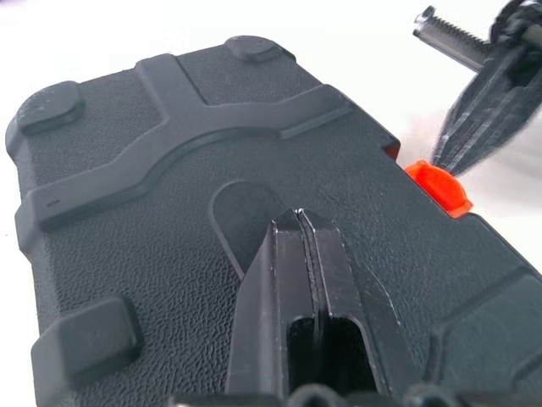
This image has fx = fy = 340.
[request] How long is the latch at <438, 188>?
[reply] 2.7 centimeters
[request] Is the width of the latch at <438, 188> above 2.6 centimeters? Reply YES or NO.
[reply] NO
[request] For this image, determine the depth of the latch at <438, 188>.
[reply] 13.0 centimeters
